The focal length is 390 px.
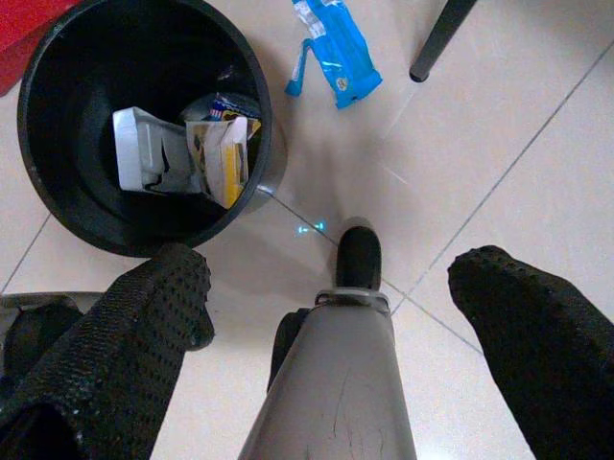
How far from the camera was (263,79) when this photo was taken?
0.357 m

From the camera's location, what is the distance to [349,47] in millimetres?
550

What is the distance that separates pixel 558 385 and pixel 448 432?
0.653 metres

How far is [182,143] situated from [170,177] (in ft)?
0.191

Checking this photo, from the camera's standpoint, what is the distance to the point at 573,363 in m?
0.063

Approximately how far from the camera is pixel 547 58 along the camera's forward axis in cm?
54.4

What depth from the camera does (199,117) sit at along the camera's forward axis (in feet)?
1.956

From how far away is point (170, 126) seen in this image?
0.543m

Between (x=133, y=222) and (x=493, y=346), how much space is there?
45.3cm

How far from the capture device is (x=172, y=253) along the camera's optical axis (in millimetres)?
93

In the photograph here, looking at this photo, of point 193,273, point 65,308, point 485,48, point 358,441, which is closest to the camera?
point 193,273

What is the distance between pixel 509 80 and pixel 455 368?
1.445 ft

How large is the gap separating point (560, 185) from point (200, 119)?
21.54 inches

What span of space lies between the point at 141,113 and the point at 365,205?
0.338 m

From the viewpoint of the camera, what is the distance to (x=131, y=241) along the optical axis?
1.355 feet

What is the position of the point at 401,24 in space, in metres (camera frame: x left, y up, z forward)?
(-0.140, 0.297, 0.557)

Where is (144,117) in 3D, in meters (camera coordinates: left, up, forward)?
(0.206, 0.143, 0.495)

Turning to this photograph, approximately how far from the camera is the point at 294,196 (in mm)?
611

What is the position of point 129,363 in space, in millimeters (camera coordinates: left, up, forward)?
(29, -23, 64)

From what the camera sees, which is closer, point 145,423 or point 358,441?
point 145,423

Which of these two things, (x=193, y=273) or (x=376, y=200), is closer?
(x=193, y=273)

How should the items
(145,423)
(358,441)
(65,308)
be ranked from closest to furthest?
(145,423)
(358,441)
(65,308)
